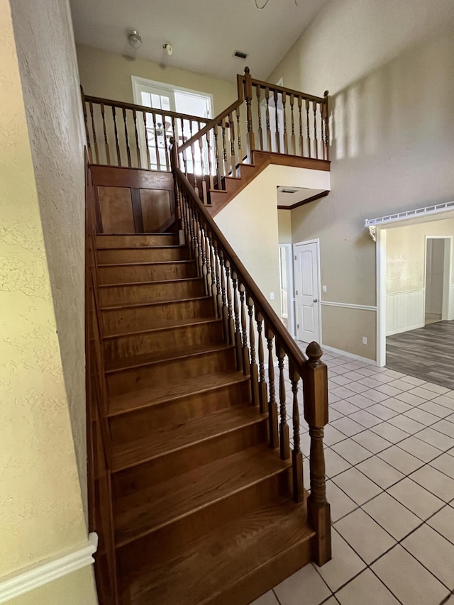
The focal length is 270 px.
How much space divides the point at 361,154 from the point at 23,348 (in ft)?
14.3

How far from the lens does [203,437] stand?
5.03 feet

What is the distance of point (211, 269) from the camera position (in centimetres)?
242

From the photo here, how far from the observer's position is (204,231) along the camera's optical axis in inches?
96.3

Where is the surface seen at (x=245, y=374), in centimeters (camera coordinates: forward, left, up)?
(196, -14, -54)

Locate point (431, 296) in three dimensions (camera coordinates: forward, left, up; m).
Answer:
(6.69, -5.16, 0.14)

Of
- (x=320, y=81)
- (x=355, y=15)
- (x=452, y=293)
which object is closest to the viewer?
(x=355, y=15)

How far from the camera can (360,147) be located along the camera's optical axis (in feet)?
11.9

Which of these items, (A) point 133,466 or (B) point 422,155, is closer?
(A) point 133,466

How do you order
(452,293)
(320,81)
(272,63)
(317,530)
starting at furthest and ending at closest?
(452,293) → (272,63) → (320,81) → (317,530)

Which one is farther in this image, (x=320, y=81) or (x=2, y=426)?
(x=320, y=81)

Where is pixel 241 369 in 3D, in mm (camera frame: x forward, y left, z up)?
(2023, -111, -513)

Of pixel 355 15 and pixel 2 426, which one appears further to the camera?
pixel 355 15

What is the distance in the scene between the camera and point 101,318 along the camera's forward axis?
77.6 inches

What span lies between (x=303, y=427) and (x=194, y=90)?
601 cm

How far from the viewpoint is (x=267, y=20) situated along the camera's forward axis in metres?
4.22

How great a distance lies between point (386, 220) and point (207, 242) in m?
2.34

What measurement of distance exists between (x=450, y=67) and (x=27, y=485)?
14.2ft

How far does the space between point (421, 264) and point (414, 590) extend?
5778mm

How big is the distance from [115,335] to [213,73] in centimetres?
569

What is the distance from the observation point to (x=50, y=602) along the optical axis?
23.1 inches

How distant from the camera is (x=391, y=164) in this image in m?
3.29

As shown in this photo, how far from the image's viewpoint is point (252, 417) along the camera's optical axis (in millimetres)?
1720
